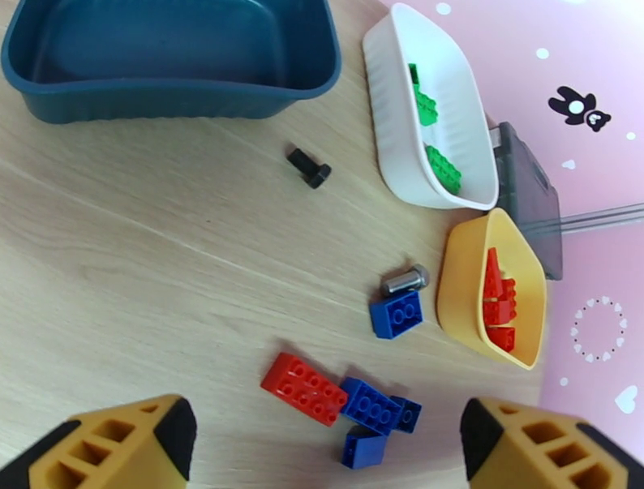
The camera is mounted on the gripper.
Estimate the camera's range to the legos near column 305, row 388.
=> The z-distance from the camera to the legos near column 305, row 388 is 23.0 cm.
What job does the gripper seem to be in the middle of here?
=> It seems to be sorting toy bricks into bins by colour.
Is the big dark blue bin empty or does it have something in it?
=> It looks empty
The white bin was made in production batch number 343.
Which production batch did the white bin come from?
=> Batch 343
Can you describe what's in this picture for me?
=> A light wooden surface holds toy building bricks, a black bolt and a metallic cylindrical piece, with several bins toward the top and right. Parts of a gripper reach in from the bottom corners, and a pink surface with a bear and hearts shows on the right.
